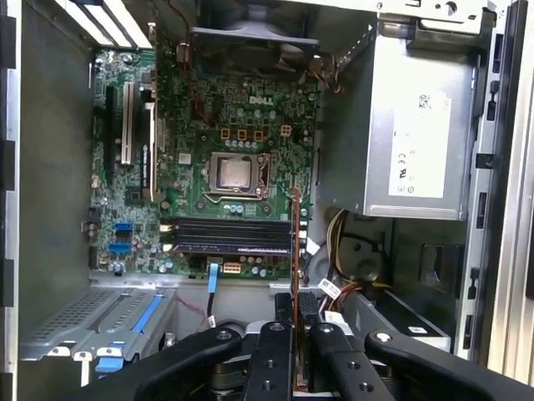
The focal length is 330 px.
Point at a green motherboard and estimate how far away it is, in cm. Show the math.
Position in the image: (230, 137)
Edge pixels: (92, 156), (310, 169)
Apparent span = √((310 - 92)² + (169 - 156)²) = 218 px
Actual span ≈ 24.2 cm
Depth = focal length · actual span / apparent span = 330 · 24.2 / 218 = 36.6 cm
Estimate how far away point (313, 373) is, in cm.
10.8
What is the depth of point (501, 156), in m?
0.23
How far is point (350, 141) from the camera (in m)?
0.28
